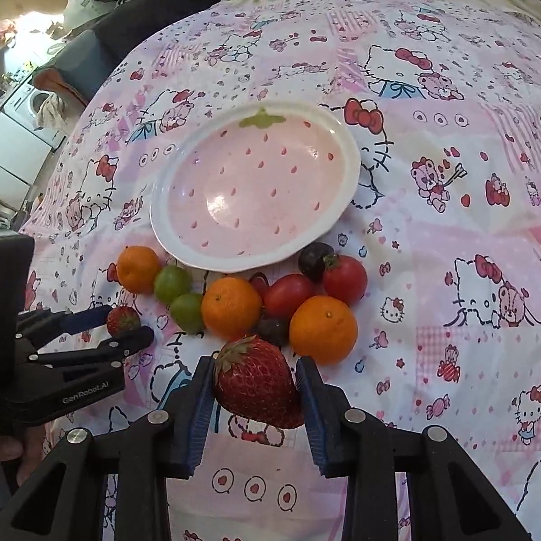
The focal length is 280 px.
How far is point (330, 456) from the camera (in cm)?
6.2
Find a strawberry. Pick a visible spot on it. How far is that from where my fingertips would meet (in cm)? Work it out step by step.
Where the fingertips would meet: at (258, 370), depth ~ 12.9 cm
Strawberry: at (253, 379), depth ~ 9.7 cm
Ahead = object depth - fingertip depth = 9.7 - 12.9 = -3.2 cm
Right of the fingertips ~ -0.2 cm
Down from the fingertips ~ -0.5 cm
Straight-line distance = sqrt(ahead**2 + right**2 + down**2) = sqrt((-3.2)**2 + (-0.2)**2 + (-0.5)**2) = 3.2 cm
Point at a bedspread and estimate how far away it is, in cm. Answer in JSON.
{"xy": [485, 222], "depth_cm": 15.7}
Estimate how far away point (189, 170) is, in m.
0.274
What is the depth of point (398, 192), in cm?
19.4
